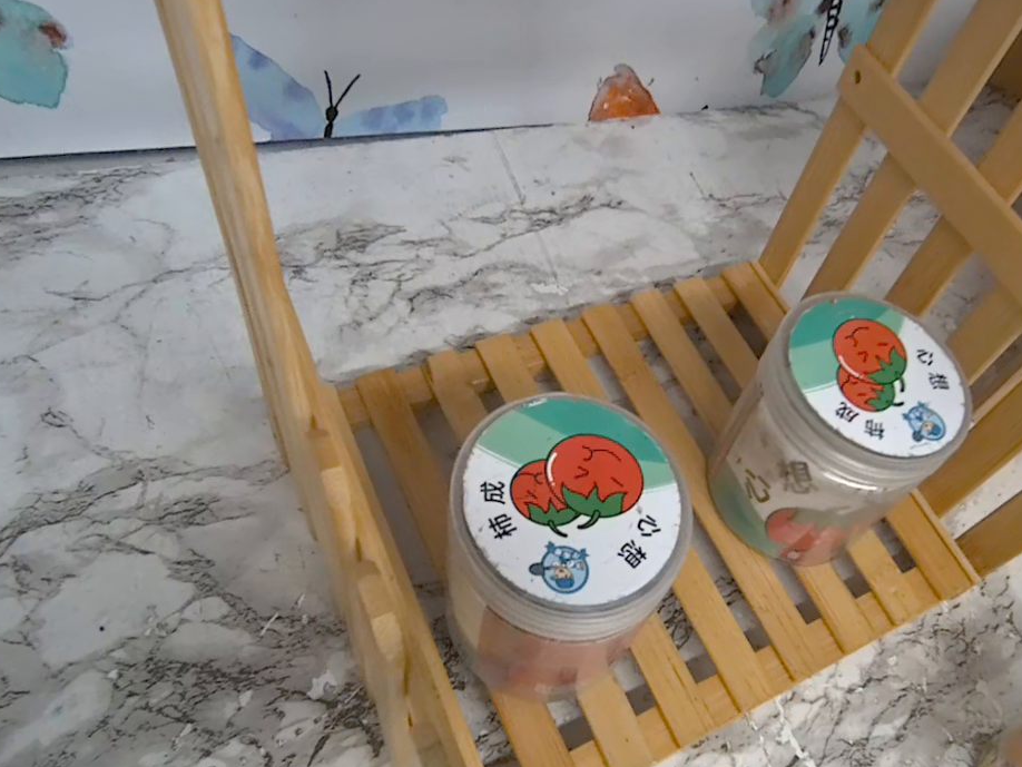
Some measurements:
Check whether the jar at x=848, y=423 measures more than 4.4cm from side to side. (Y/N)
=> Y
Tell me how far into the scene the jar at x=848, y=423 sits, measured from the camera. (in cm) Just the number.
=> 28.6
